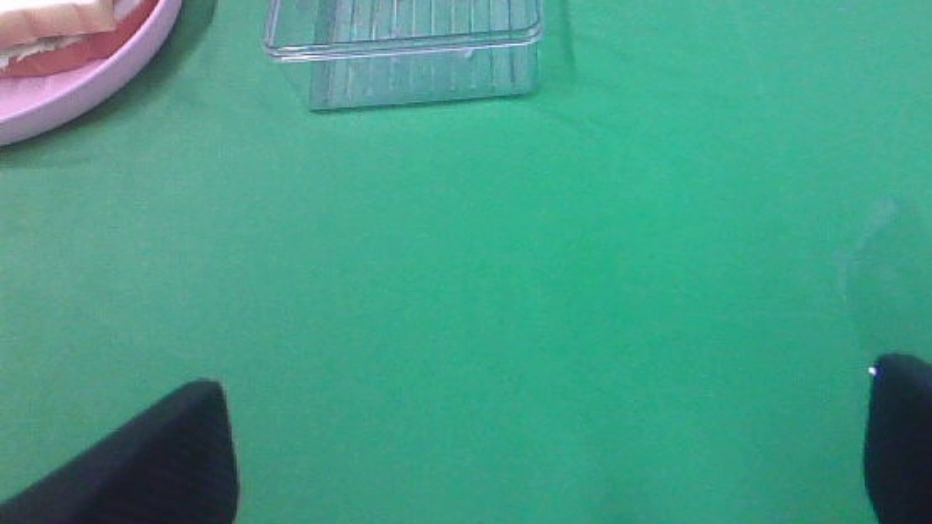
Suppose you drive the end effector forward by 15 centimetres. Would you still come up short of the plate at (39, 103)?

Yes

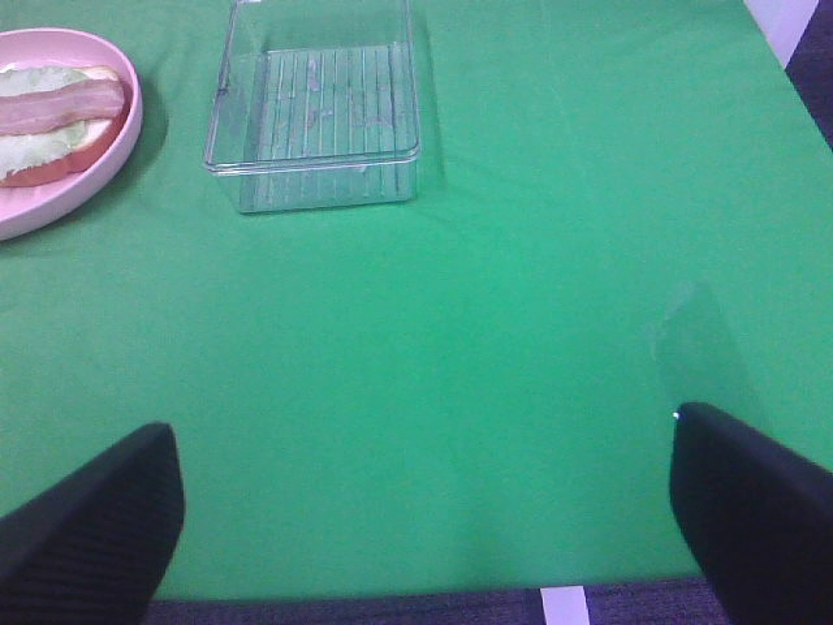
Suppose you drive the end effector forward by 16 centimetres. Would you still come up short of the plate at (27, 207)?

Yes

